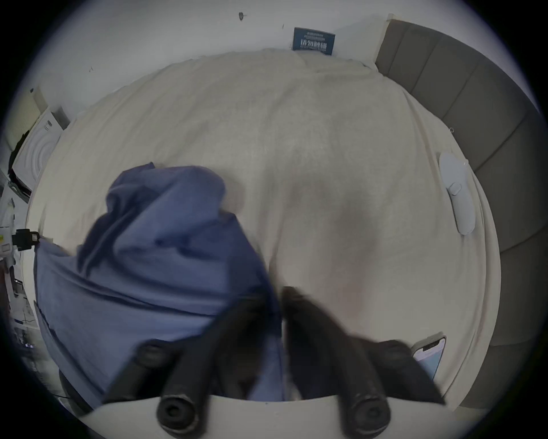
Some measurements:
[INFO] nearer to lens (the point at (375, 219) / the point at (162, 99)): The point at (375, 219).
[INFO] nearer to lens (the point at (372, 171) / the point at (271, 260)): The point at (271, 260).
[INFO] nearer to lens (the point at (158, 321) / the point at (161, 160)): The point at (158, 321).
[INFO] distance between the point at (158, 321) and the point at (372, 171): 25.3 cm.
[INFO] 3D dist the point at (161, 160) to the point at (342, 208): 20.2 cm.
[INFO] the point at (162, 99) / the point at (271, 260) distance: 36.8 cm.
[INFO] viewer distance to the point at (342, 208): 13.6 cm.
